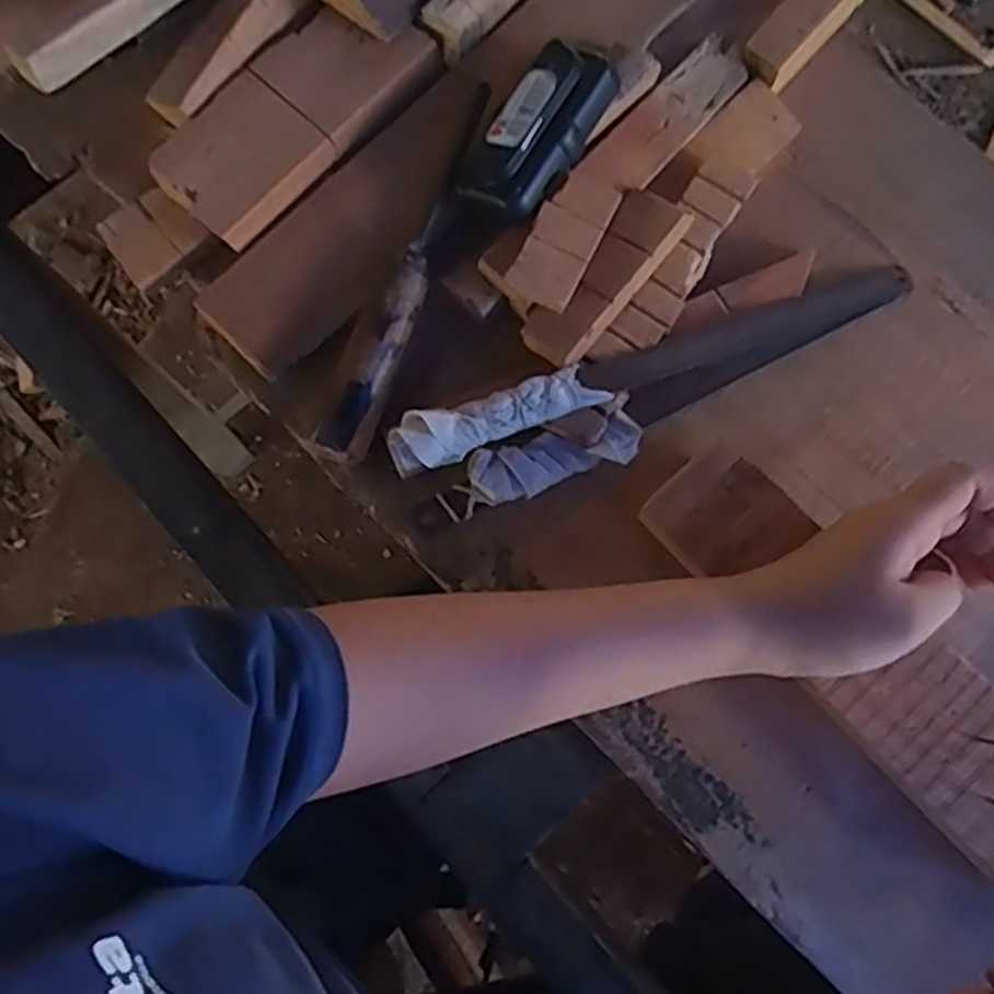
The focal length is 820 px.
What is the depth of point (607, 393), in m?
0.418
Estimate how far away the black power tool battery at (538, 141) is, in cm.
44.5
